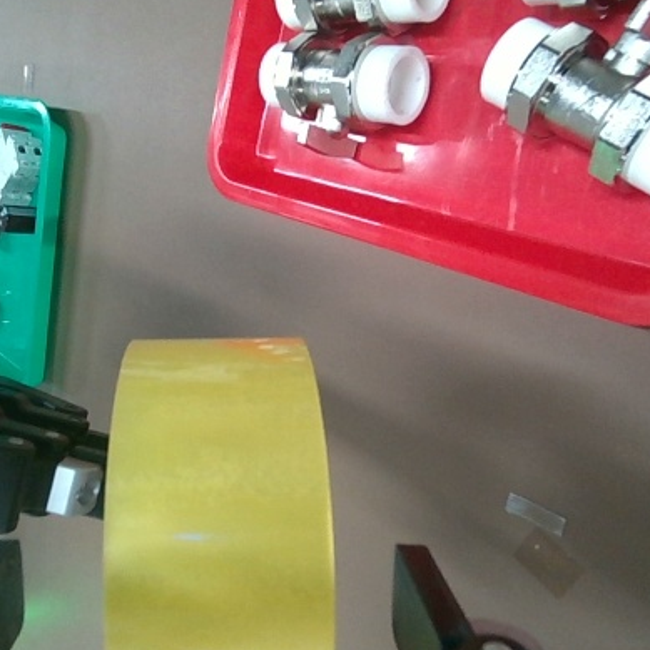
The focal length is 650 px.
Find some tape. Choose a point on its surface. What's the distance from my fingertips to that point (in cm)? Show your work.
Where the fingertips would meet: pixel (215, 560), depth ≈ 16.4 cm
Tape: pixel (218, 507), depth ≈ 15.7 cm
Ahead = object depth - fingertip depth = 15.7 - 16.4 = -0.7 cm
Right of the fingertips ≈ 0.1 cm
Down from the fingertips ≈ -1.6 cm
Straight-line distance = √(ahead² + right² + down²) = √((-0.7)² + 0.1² + (-1.6)²) = 1.7 cm
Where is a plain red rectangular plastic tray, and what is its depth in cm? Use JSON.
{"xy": [485, 201], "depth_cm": 34.7}
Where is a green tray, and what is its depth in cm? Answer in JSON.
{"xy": [10, 268], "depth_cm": 77.2}
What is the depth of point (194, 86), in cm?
52.2
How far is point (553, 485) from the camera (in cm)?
32.9
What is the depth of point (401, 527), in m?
0.397
